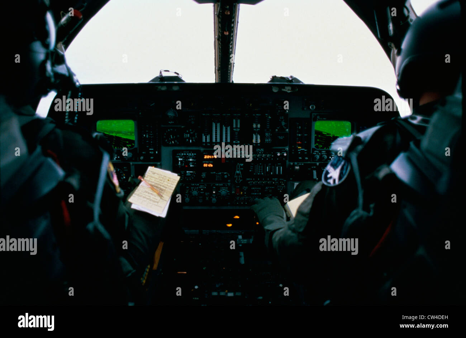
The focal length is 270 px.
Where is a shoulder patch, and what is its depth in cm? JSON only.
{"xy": [336, 171], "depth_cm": 70.9}
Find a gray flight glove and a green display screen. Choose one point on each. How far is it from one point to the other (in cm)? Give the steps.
Gray flight glove: at (268, 209), depth ≈ 114.8 cm
Green display screen: at (118, 132), depth ≈ 139.9 cm
Offset across the image ≈ 82.1 cm
Depth offset = 139.9 − 114.8 = 25.1 cm
Straight-line distance = √(offset across the image² + depth offset²) = √(82.1² + 25.1²) = 85.9 cm
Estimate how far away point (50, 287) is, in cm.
59.7
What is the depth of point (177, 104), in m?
1.375
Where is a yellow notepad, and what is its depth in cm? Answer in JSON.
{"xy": [150, 196], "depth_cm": 99.7}
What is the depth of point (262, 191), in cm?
143.4
